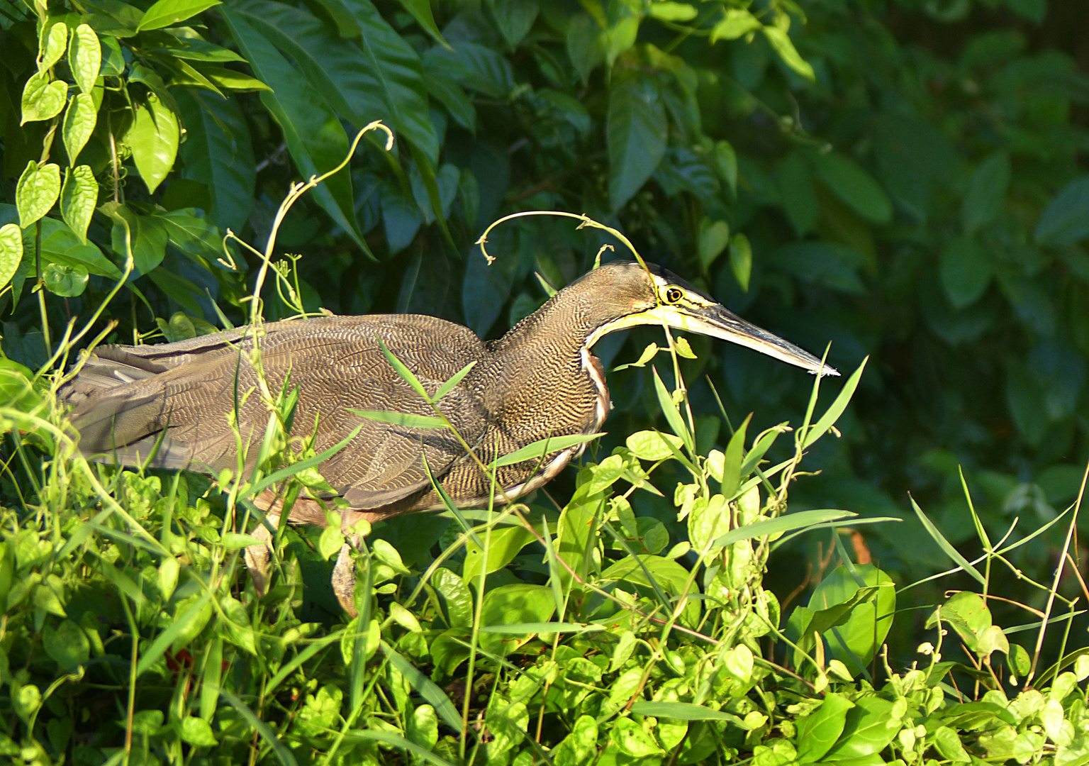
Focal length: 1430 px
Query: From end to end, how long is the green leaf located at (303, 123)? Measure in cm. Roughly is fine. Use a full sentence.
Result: The actual length of the green leaf located at (303, 123) is close to 22 centimeters.
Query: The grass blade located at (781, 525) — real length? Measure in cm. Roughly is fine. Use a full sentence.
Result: In real life, the grass blade located at (781, 525) is about 8 centimeters long.
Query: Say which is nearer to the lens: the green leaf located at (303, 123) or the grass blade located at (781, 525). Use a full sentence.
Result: Between the grass blade located at (781, 525) and the green leaf located at (303, 123), the nearer to the camera turns out to be the grass blade.
